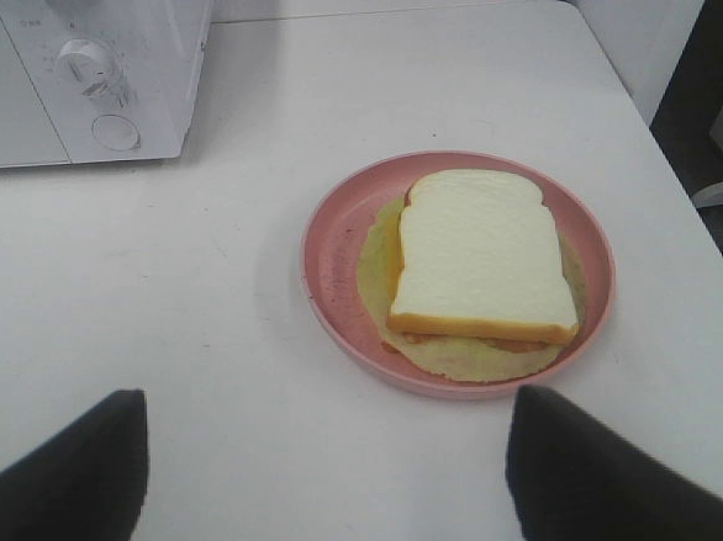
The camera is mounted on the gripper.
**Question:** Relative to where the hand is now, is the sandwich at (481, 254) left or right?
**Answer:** Right.

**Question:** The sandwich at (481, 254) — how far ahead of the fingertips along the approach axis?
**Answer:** 26.3 centimeters.

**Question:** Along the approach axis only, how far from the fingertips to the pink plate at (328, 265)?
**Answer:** 31.2 centimeters.

